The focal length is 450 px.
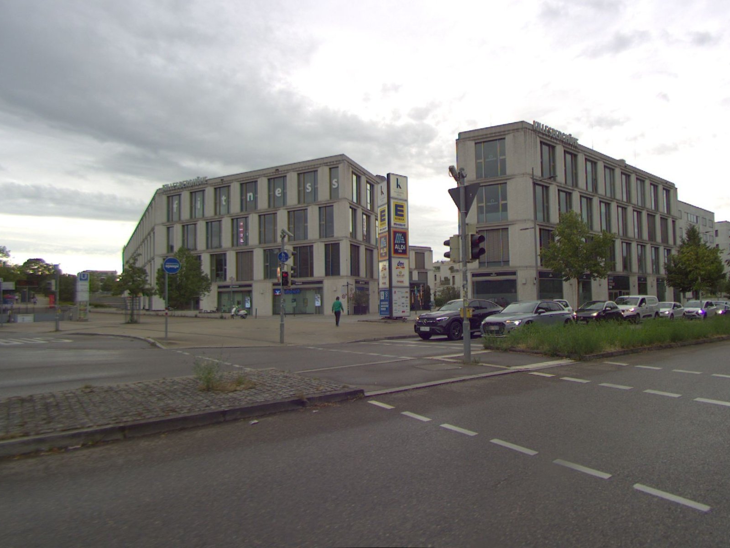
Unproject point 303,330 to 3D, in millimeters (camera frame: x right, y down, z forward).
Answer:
(-2695, 2410, 20038)

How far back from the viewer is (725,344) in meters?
13.1

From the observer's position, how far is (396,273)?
30361 mm

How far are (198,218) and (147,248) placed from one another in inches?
630

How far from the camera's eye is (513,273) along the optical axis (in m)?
39.1

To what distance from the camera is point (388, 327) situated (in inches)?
828

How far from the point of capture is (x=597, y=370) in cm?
811

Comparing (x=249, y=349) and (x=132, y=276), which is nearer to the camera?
(x=249, y=349)

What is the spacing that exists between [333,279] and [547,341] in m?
37.5

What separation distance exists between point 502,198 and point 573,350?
31807 mm

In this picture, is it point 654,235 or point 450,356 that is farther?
point 654,235

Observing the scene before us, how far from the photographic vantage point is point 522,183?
39.1 m

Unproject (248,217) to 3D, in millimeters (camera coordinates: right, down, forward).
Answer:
(-13633, -6439, 53645)

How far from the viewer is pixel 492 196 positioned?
4742 centimetres

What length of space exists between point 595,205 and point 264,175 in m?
36.9

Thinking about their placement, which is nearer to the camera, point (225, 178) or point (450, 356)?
point (450, 356)

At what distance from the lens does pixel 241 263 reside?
54.3m

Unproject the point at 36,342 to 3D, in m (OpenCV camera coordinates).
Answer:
(-10.77, 2.15, 15.29)

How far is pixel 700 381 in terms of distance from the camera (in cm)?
715

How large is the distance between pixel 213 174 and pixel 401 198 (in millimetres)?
34023

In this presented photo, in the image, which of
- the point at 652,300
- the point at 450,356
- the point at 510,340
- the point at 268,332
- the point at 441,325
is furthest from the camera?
the point at 652,300

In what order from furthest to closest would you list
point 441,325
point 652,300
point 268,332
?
point 652,300 > point 268,332 > point 441,325

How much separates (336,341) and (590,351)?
26.3 feet
